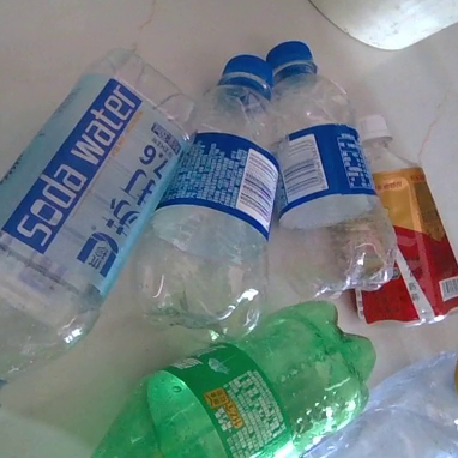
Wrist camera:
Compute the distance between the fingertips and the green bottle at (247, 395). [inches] about 4 inches
